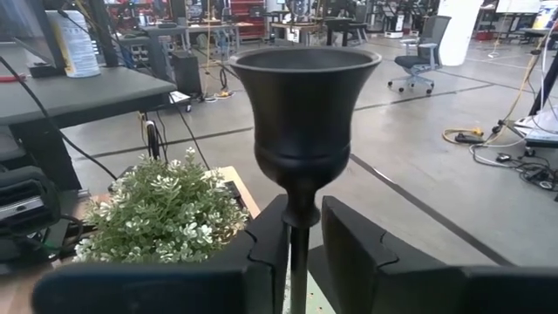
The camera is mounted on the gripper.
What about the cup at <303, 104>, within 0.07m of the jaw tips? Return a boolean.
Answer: true
